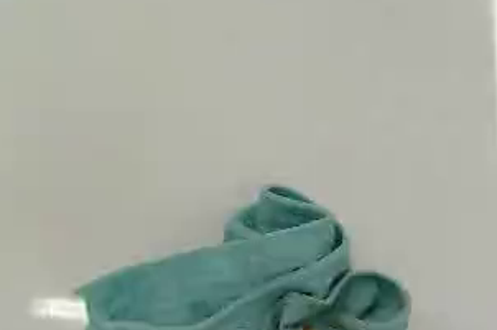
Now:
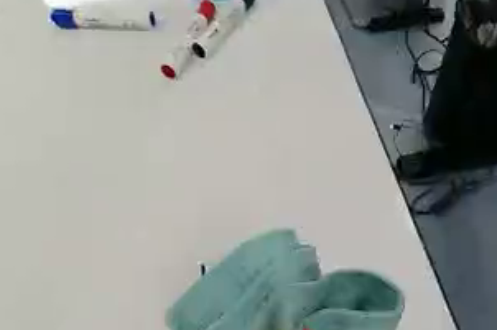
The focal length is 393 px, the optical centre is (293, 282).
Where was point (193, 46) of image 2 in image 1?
out of view
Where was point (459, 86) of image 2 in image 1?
out of view
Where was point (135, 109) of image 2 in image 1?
out of view
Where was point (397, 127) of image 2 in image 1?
out of view
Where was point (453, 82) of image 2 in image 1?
out of view
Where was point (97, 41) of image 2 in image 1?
out of view
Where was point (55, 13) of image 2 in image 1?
out of view
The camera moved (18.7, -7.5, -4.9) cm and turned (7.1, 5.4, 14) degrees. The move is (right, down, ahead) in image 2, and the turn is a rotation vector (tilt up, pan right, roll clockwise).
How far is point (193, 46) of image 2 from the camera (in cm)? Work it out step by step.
Same point in image 1: out of view, so can't triangulate
Estimated depth ≈ 43.0 cm
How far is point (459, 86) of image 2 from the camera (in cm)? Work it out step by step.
Same point in image 1: out of view, so can't triangulate
Estimated depth ≈ 117.2 cm
